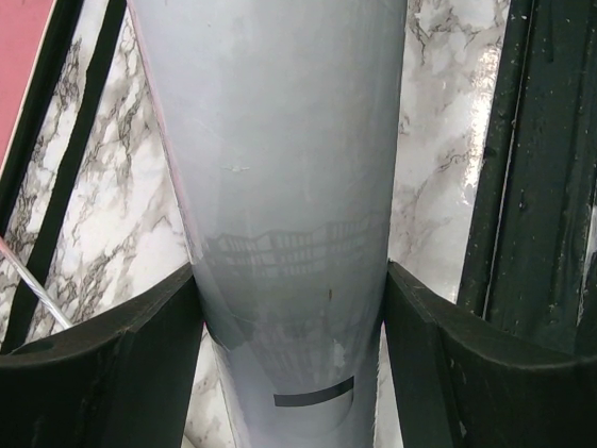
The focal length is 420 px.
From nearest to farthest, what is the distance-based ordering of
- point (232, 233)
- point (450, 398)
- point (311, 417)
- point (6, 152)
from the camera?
point (450, 398), point (232, 233), point (311, 417), point (6, 152)

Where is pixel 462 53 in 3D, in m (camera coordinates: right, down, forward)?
(0.135, -0.140, 0.336)

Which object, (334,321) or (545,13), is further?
(545,13)

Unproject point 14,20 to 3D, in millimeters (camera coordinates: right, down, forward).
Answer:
(-265, -190, 393)

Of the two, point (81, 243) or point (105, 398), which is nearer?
point (105, 398)

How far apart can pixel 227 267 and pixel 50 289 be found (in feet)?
1.103

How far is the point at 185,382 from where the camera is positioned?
0.123 metres

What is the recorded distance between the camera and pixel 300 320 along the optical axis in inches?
4.36

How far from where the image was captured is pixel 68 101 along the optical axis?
389 mm

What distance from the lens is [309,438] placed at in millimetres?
137

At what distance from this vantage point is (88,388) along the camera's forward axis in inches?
2.80

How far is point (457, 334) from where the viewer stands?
8.1 centimetres

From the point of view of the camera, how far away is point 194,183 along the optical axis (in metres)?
0.098

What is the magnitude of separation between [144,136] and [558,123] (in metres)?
0.346

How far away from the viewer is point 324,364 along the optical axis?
0.396 ft

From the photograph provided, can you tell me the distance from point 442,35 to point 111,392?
1.172 feet

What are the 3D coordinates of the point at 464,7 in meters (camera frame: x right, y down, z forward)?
(0.139, -0.181, 0.339)

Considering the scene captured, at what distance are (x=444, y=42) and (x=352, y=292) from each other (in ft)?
0.994

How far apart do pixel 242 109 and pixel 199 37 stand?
15 mm

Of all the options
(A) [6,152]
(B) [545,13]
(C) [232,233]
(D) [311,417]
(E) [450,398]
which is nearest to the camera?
(E) [450,398]

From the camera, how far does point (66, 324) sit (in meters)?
0.353

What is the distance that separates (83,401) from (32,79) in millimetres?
408

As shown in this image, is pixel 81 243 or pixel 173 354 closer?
pixel 173 354
